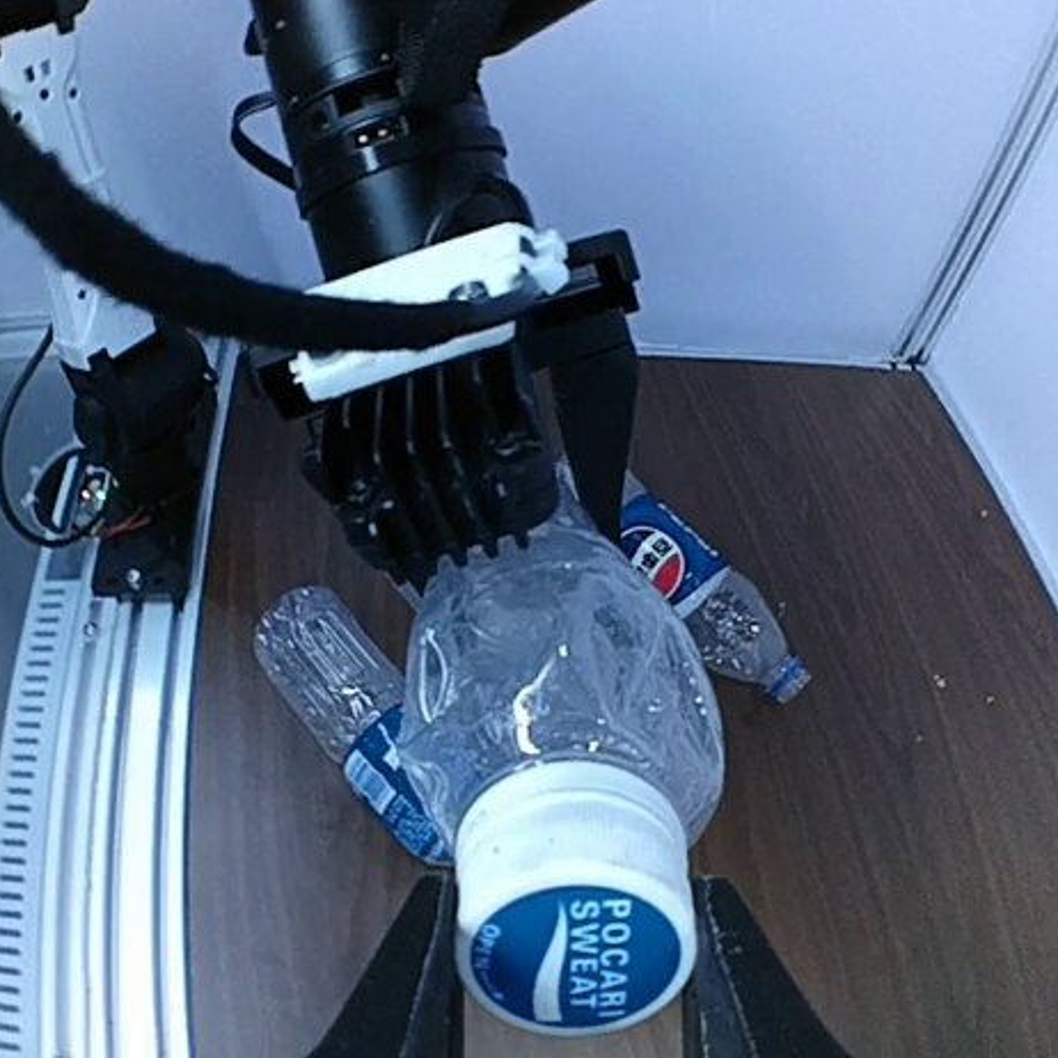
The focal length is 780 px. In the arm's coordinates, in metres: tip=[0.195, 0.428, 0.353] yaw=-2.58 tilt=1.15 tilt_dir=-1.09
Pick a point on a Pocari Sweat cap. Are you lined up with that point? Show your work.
Pocari Sweat cap: pixel (575, 933)
Spot straight below the gripper: (575, 920)
Gap right in the picture ≈ -0.003 m
Gap up in the picture ≈ -0.004 m
Picture right, in the arm's axes = (cos(yaw), sin(yaw)) = (cos(-2.58), sin(-2.58)) = (-0.846, -0.533)
Picture up, in the arm's axes = (-sin(yaw), cos(yaw)) = (0.533, -0.846)
Move = gap right × picture right + gap up × picture up = -0.003 × (-0.846, -0.533) + (-0.004) × (0.533, -0.846) = (0.000, 0.005) m
New position = tip + move = (0.195, 0.428) + (0.000, 0.005) = (0.195, 0.433) m
Length of the move = √(0.000² + 0.005²) = 0.005 m
Lined up (within 0.02 m)? 0.005 < 0.02, so yes
